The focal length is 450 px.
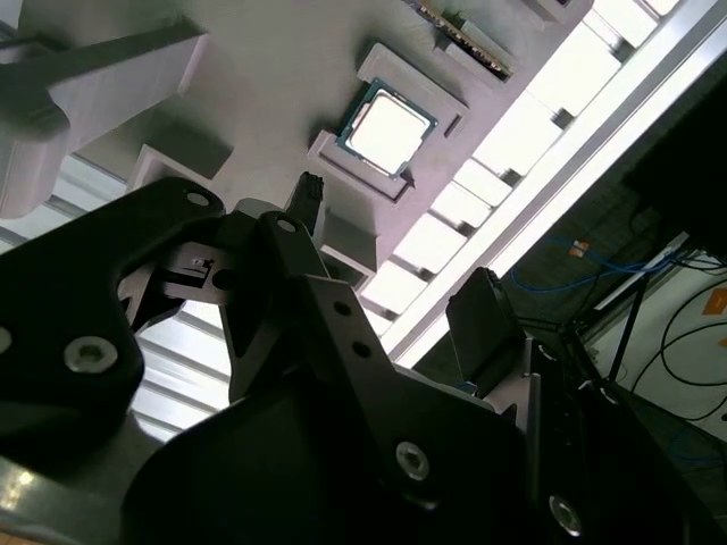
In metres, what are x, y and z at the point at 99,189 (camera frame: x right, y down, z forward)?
(-0.153, -0.047, 0.260)

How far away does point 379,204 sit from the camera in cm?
25.7

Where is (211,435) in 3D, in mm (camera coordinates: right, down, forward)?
(-21, 23, 63)

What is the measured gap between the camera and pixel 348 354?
78 mm

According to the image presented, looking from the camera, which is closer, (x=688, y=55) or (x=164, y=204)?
(x=164, y=204)

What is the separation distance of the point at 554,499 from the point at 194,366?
314mm

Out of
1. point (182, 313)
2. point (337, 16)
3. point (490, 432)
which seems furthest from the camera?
point (182, 313)

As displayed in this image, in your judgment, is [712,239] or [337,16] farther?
[712,239]

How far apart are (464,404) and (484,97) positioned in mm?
182

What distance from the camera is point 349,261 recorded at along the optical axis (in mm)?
232

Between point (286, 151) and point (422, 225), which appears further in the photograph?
point (422, 225)

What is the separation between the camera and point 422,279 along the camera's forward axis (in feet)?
0.970

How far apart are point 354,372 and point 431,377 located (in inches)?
60.56

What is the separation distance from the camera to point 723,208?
2.974 feet

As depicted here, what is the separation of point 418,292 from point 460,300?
0.489 feet

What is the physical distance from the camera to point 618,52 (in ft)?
0.723

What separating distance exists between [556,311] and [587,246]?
233 millimetres

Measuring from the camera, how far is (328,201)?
257mm

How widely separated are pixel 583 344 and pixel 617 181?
442 mm

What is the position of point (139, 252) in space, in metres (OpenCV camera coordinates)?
(-0.041, -0.003, 0.083)

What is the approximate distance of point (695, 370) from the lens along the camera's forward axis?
52.42 inches

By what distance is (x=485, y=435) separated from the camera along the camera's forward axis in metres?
0.083

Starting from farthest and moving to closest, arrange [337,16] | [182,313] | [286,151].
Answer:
[182,313] → [286,151] → [337,16]
